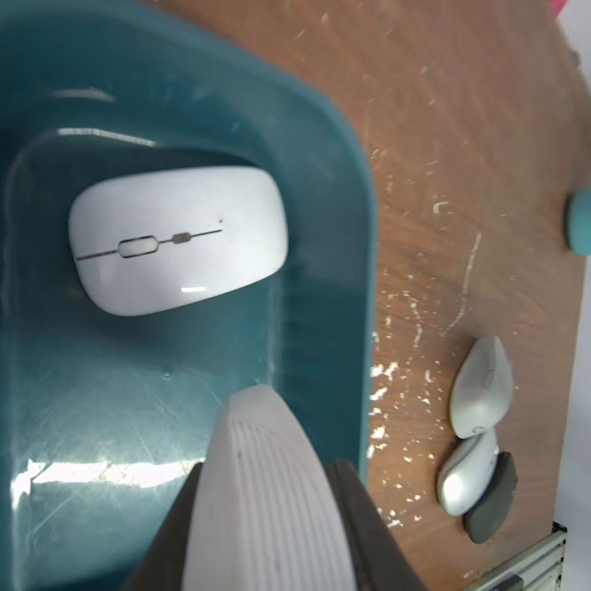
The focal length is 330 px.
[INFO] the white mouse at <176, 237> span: 0.102 meters
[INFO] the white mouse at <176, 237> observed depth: 0.141 meters
